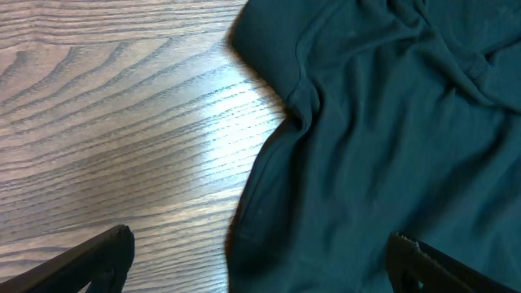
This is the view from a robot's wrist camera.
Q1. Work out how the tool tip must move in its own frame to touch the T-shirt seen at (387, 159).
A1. 11.4 centimeters to the right, 4.2 centimeters down and 13.8 centimeters forward

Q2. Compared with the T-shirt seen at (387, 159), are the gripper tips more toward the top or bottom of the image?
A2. Bottom

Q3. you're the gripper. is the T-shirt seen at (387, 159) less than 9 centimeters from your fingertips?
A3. No

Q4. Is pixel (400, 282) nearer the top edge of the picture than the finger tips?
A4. No

